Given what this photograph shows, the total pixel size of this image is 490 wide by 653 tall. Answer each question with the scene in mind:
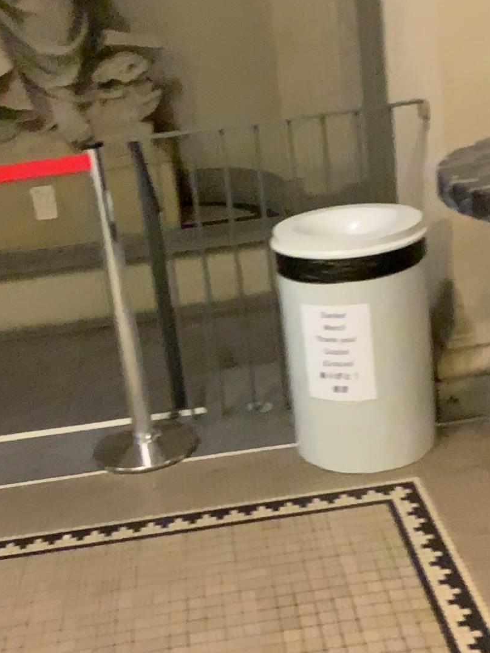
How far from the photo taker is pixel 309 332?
109 inches

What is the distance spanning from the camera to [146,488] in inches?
117

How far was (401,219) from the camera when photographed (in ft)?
8.98

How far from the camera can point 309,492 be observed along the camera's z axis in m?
2.80

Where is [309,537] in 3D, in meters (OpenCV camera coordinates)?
(0.18, 0.57, 2.58)

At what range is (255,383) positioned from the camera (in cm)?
352

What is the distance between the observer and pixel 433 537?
248 cm

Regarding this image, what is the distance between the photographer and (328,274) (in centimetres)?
268

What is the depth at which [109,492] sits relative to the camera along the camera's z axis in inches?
117

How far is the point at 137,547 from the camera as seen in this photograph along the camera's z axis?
2642 mm
